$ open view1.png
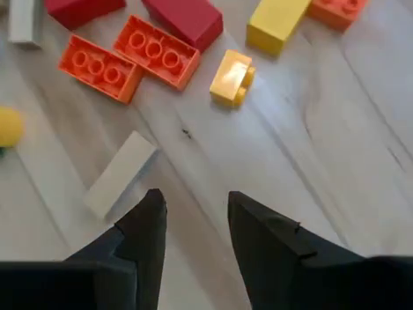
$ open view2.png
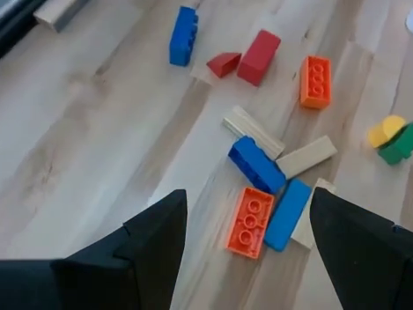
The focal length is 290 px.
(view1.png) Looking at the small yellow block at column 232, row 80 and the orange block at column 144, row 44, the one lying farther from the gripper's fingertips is the orange block.
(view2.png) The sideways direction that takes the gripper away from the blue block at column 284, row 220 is left.
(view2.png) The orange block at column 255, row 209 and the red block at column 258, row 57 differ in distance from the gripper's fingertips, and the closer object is the orange block.
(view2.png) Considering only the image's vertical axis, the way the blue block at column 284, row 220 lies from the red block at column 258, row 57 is down.
